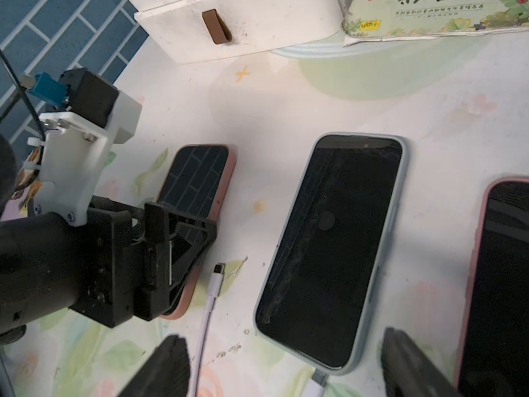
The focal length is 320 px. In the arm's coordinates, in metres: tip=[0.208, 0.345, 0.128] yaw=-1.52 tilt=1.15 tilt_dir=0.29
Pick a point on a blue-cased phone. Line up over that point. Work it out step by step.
Blue-cased phone: at (329, 246)
Where the gripper would land: (377, 377)
Gap right in the picture ≈ -0.017 m
Gap up in the picture ≈ 0.071 m
Picture right, in the arm's axes = (cos(yaw), sin(yaw)) = (cos(-1.52), sin(-1.52)) = (0.051, -0.999)
Picture up, in the arm's axes = (-sin(yaw), cos(yaw)) = (0.999, 0.051)
Move = gap right × picture right + gap up × picture up = -0.017 × (0.051, -0.999) + 0.071 × (0.999, 0.051) = (0.070, 0.021) m
New position = tip + move = (0.208, 0.345) + (0.070, 0.021) = (0.278, 0.366) m
Length of the move = √(0.070² + 0.021²) = 0.073 m
Lined up already (within 0.02 m)? 0.073 ≥ 0.02, so no
